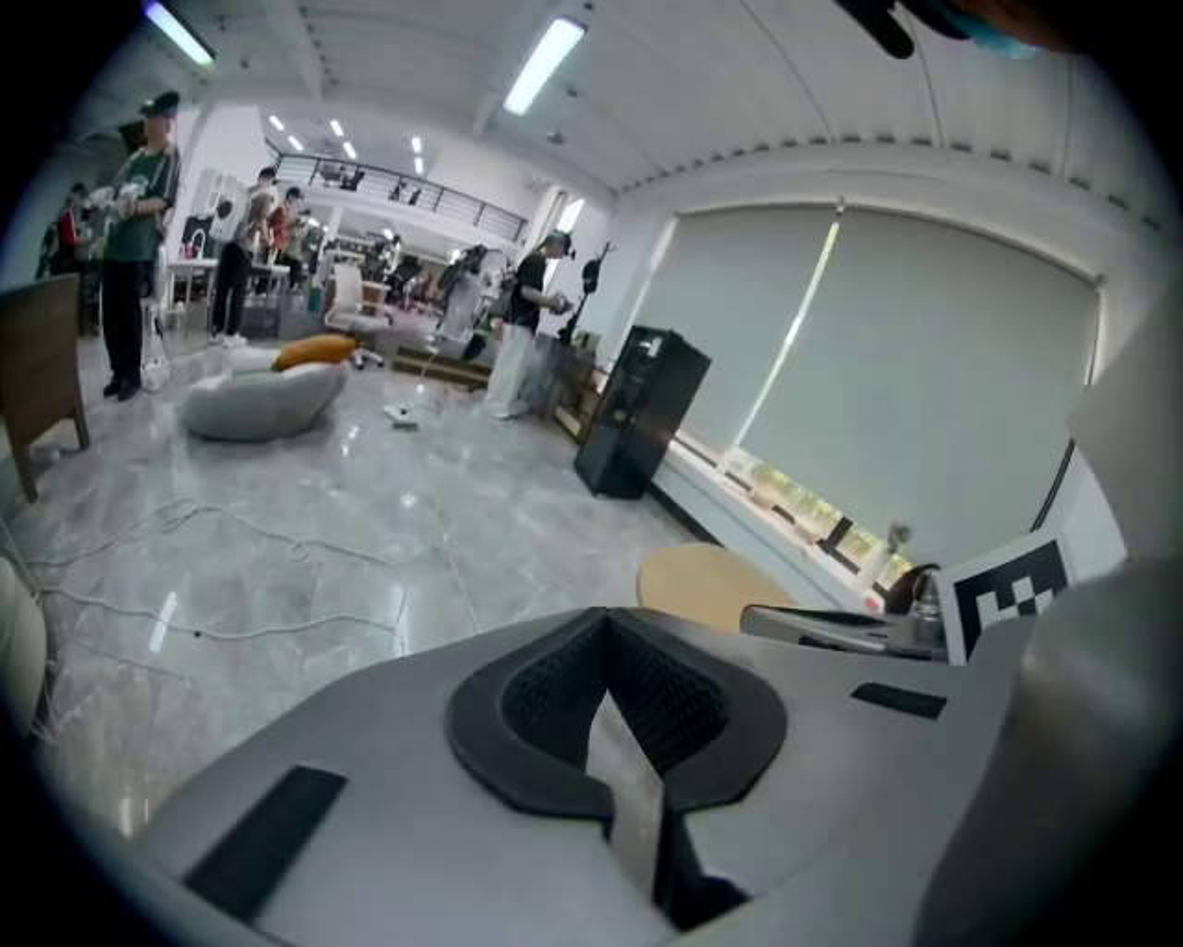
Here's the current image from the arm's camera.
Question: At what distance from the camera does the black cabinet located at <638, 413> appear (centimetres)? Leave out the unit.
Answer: 150.7

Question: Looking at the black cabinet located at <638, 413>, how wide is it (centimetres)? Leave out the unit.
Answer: 50.4

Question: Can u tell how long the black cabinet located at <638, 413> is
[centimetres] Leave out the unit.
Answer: 101.7

